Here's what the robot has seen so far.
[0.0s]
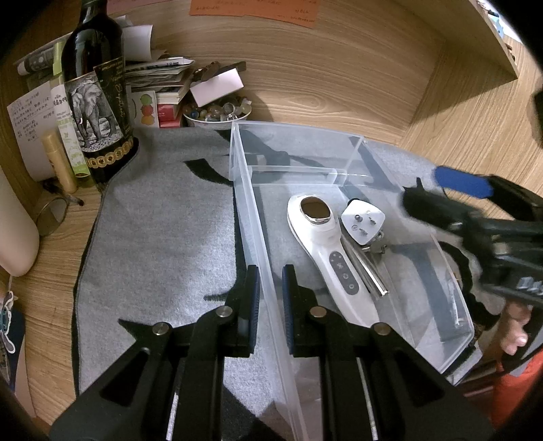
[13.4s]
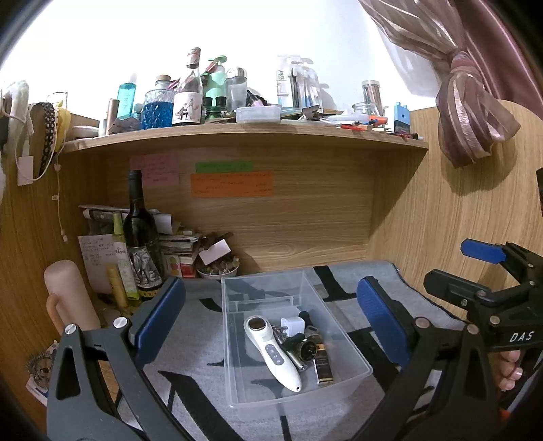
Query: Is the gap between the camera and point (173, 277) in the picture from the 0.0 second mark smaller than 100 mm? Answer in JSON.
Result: {"estimate": false}
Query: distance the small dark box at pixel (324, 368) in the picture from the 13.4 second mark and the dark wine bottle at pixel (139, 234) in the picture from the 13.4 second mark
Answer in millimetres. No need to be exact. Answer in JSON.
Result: {"estimate_mm": 375}
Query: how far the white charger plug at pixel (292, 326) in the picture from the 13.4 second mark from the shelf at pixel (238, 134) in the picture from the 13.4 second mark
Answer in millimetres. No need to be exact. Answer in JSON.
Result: {"estimate_mm": 320}
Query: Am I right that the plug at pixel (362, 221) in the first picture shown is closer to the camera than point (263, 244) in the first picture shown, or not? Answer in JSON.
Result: {"estimate": false}
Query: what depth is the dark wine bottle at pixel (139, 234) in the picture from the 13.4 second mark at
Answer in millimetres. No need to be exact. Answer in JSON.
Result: {"estimate_mm": 321}
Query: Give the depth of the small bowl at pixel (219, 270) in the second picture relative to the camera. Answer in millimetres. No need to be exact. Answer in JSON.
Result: {"estimate_mm": 462}
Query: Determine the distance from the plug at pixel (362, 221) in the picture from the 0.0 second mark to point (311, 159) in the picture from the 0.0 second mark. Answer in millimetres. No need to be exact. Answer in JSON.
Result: {"estimate_mm": 104}
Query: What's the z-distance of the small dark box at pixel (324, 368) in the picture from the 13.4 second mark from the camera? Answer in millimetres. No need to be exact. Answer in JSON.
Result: {"estimate_mm": 236}
